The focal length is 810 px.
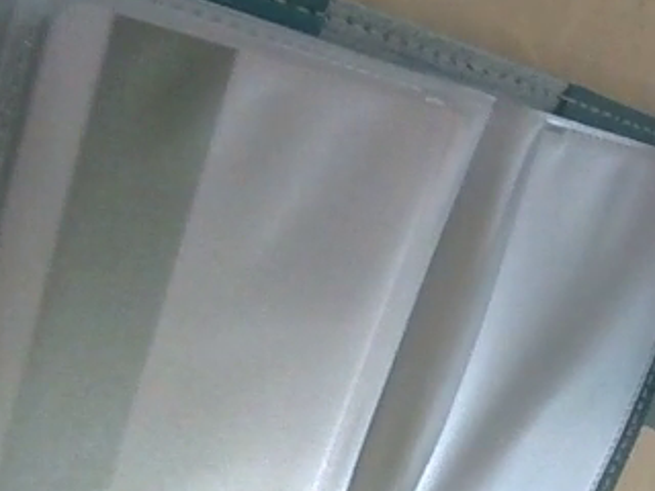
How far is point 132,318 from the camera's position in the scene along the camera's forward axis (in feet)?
0.29

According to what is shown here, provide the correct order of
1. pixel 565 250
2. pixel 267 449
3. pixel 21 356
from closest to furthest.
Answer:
pixel 21 356, pixel 267 449, pixel 565 250

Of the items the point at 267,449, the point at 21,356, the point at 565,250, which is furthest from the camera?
the point at 565,250

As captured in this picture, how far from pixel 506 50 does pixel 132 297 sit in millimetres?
64

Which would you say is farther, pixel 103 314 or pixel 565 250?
pixel 565 250

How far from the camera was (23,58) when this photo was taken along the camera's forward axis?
7.4 cm

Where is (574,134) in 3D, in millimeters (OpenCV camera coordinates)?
(37, -17, 117)

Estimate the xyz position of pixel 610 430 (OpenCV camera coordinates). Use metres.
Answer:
(0.057, 0.037, 0.156)

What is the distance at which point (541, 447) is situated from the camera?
0.470 ft

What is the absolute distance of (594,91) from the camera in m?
0.13

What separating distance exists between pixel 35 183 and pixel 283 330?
0.04 metres

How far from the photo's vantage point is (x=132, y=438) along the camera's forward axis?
94mm

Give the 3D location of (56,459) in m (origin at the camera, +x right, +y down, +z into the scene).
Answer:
(-0.029, 0.023, 0.089)

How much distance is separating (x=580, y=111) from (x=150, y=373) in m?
0.07

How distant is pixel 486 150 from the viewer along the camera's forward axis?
10.7 cm

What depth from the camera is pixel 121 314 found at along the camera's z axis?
0.09 meters

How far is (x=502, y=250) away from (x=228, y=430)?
4.7 centimetres

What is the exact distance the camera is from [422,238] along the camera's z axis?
107 millimetres

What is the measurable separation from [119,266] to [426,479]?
0.07m

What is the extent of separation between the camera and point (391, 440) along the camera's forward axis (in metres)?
0.12

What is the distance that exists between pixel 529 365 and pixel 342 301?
44 mm

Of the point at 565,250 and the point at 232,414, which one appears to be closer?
the point at 232,414

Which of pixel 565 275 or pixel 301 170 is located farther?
pixel 565 275
